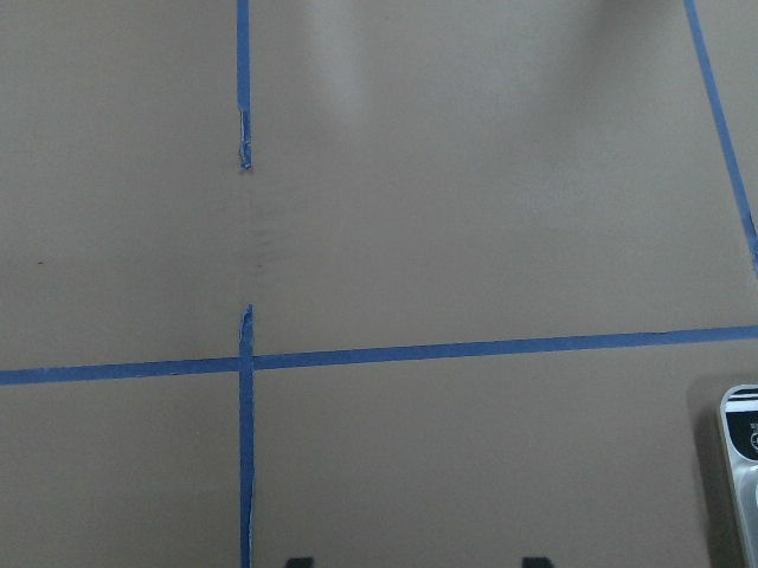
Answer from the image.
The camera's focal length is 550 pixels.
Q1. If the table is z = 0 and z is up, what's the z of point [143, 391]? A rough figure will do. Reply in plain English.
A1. It's 0 cm up.

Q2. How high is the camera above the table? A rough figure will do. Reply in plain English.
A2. It's 39 cm up.

